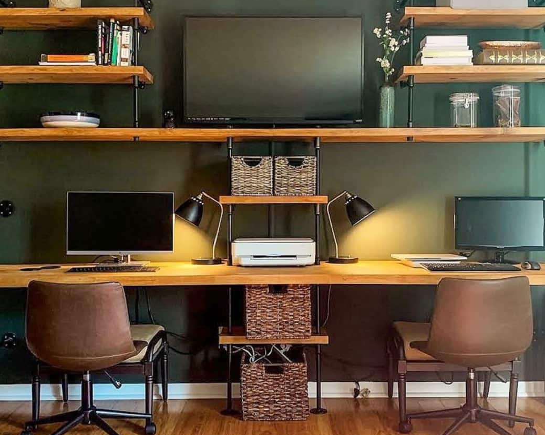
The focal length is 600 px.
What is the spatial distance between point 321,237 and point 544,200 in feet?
4.02

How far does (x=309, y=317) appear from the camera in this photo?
297 cm

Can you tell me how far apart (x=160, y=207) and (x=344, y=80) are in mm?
1211

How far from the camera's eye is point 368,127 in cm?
344

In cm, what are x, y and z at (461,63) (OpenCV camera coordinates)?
(99, -80, 313)

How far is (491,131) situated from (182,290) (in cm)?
189

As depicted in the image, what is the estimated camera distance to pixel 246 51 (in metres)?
3.25

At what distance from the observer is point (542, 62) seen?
10.2ft

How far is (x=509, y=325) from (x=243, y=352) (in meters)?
1.37

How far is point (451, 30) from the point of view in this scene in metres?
3.44

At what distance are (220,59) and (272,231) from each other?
996 millimetres

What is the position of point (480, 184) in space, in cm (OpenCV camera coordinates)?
(119, -19, 344)

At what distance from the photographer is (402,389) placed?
287 cm

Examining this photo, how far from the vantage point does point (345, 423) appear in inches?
118

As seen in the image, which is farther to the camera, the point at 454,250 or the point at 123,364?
the point at 454,250

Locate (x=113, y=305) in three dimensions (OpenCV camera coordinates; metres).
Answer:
(-0.68, 0.38, 2.53)

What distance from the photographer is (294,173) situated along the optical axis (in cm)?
318

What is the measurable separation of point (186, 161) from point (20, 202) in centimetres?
97

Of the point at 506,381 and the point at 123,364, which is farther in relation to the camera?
the point at 506,381

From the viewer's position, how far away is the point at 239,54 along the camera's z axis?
3248 mm
